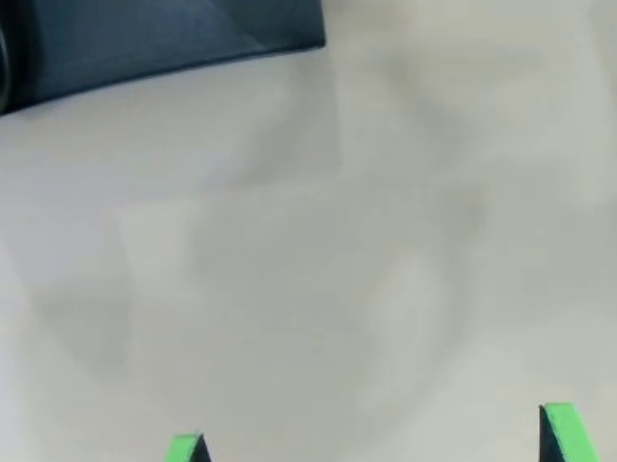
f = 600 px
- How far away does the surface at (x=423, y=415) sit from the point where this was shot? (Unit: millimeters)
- Around 360 mm.
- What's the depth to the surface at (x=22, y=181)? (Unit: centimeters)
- About 32.3 cm.
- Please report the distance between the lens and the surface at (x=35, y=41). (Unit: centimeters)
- It's roughly 24.3 cm from the lens.
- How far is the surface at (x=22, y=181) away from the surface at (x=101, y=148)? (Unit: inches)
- I'd say 2.1 in.
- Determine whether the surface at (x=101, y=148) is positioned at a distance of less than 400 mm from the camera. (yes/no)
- yes
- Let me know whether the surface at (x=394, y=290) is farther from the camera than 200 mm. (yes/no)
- yes
